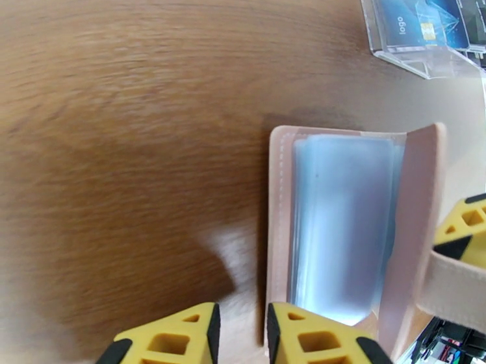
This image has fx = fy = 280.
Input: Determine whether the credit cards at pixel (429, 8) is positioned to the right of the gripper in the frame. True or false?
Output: True
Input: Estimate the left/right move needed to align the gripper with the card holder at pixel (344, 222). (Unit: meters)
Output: right: 0.036
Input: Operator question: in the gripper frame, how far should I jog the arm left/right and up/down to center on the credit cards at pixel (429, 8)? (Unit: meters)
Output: right: 0.104; up: 0.120
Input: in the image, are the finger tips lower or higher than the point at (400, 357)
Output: Higher
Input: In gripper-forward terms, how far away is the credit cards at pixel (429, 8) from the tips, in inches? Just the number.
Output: 3.2
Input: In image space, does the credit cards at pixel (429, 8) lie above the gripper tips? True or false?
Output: True
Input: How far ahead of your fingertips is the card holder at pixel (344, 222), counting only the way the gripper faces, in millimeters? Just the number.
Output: 25
